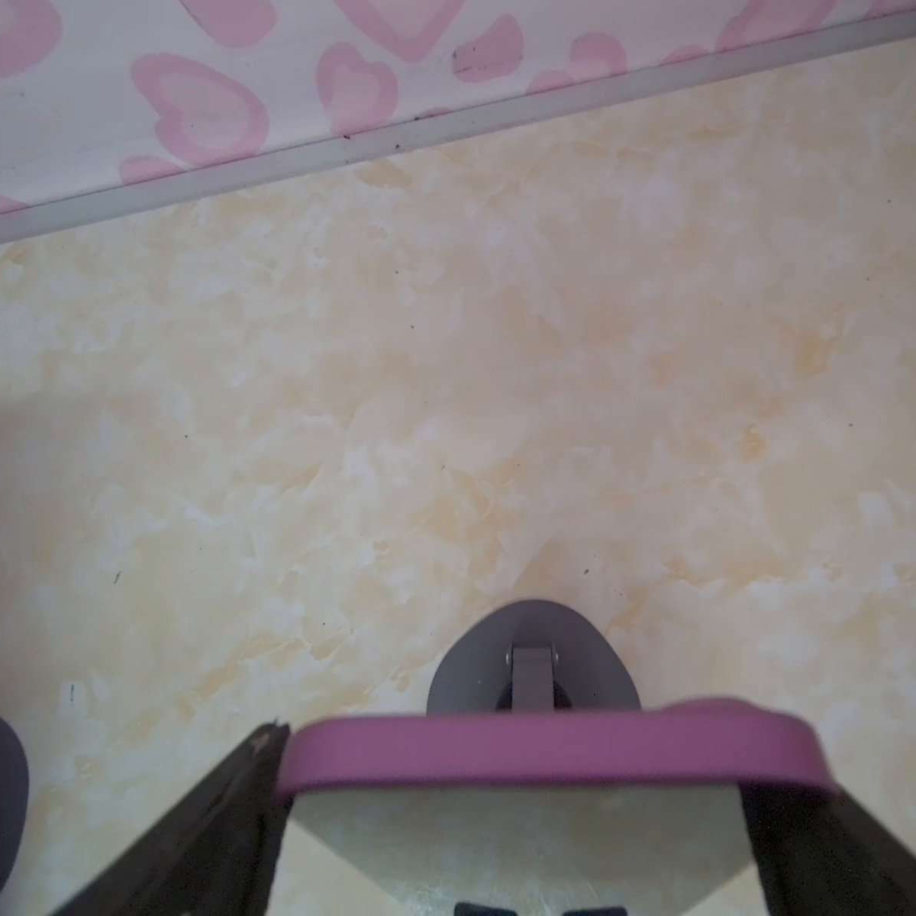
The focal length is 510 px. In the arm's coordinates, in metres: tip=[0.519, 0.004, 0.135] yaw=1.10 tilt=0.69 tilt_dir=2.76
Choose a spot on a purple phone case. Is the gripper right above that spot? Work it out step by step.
Purple phone case: at (543, 745)
Spot straight below the gripper: (524, 663)
Error right in the picture ≈ 0.008 m
Error up in the picture ≈ 0.012 m, ignoring height (the point only appears below the landing spot because of the viewpoint)
Picture right, in the arm's axes = (cos(yaw), sin(yaw)) = (cos(1.10), sin(1.10)) = (0.454, 0.891)
Picture up, in the arm's axes = (-sin(yaw), cos(yaw)) = (-0.891, 0.454)
Move = error right × picture right + error up × picture up = 0.008 × (0.454, 0.891) + 0.012 × (-0.891, 0.454) = (-0.007, 0.013) m
New position = tip + move = (0.519, 0.004) + (-0.007, 0.013) = (0.512, 0.017) m
Length of the move = √((-0.007)² + 0.013²) = 0.015 m
Lined up (within 0.02 m)? 0.015 < 0.02, so yes
